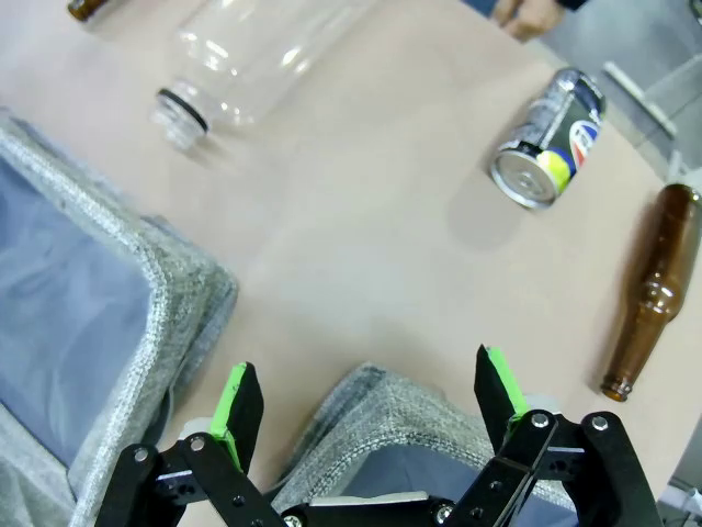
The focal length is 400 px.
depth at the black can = 9 inches.
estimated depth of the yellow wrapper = Not in frame.
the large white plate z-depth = Not in this picture.
